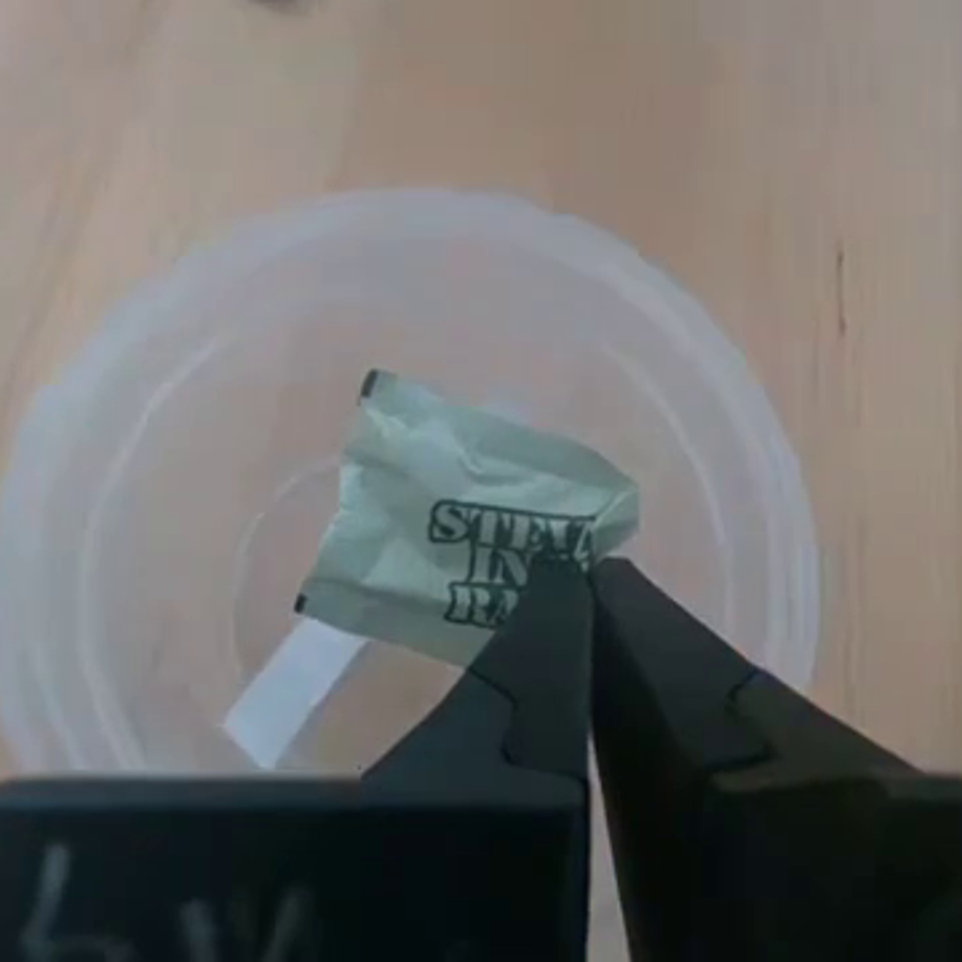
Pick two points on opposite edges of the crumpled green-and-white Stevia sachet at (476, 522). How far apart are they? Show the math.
Actual size ≈ 3.2 cm
Endpoints: (432, 656), (511, 420)
Apparent size = √((511 − 432)² + (656 − 420)²) = 249 px
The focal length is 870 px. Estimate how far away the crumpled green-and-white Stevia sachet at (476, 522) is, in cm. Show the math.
Distance from the camera = focal length × actual size / apparent size = 870 × 3.2 / 249 = 11.2 cm
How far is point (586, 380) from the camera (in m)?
0.14
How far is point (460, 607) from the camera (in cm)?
11.0
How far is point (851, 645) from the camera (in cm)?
16.6
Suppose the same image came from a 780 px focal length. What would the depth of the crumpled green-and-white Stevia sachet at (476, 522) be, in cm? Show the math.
Distance from the camera = focal length × actual size / apparent size = 780 × 3.2 / 249 = 10.0 cm
